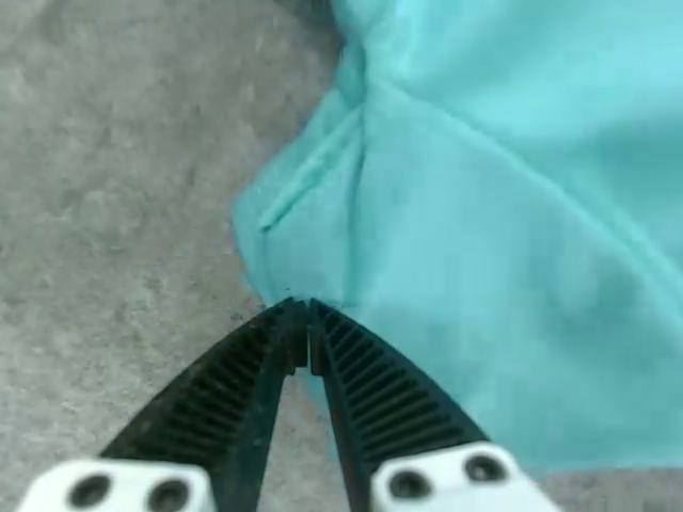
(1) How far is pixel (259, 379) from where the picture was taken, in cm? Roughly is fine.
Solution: 10
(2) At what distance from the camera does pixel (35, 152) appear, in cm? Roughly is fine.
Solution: 11
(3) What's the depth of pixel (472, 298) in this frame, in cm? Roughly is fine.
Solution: 13
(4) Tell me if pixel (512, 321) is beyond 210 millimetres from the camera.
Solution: Nope.
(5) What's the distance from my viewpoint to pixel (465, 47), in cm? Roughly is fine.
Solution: 10
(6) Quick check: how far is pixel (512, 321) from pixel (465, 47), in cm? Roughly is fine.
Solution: 7
